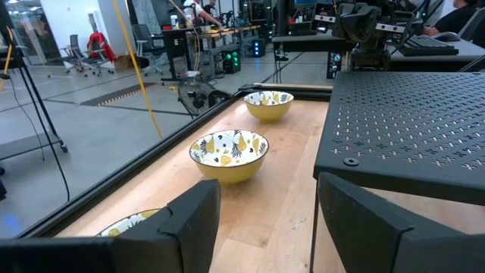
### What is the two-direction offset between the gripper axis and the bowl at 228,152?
4.0 centimeters left; 11.6 centimeters down

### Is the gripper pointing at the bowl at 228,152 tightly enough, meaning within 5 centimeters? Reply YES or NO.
NO

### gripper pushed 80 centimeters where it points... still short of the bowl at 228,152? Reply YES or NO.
NO

